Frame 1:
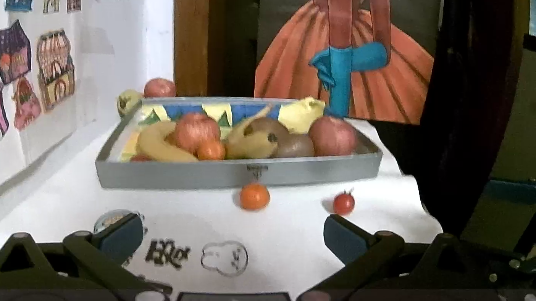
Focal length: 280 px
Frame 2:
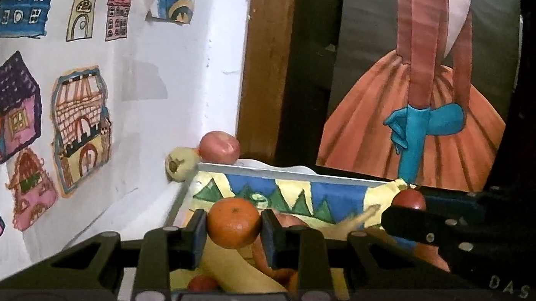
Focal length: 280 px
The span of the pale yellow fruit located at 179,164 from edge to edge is four centimetres.
